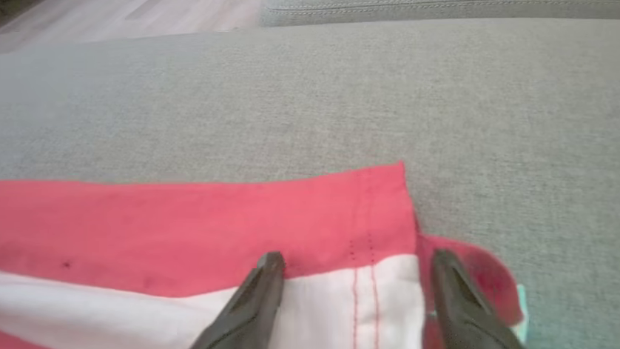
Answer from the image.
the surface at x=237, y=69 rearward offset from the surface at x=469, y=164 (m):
0.113
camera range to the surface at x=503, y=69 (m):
0.228
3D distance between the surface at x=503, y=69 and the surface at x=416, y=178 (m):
0.115
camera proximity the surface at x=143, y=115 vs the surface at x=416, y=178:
surface at x=416, y=178
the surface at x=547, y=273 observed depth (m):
0.124
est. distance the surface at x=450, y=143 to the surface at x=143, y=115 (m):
0.193
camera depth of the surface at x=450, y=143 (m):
0.182
